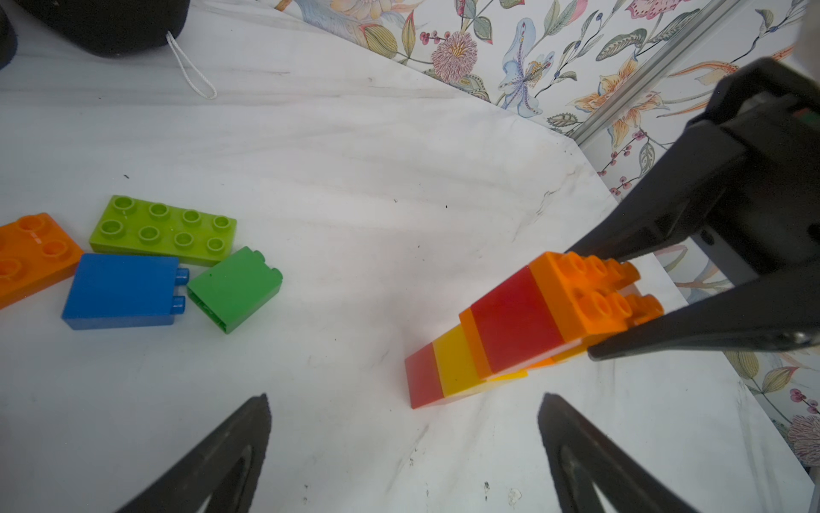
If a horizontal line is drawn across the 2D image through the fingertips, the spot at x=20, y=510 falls below it.
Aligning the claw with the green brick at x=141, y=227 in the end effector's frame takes 15.1 cm to the left and 2.5 cm up.
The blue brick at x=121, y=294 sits 14.8 cm from the gripper's fingertips.
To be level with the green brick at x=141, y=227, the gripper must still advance 8.9 cm.
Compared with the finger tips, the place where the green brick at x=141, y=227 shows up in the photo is higher.
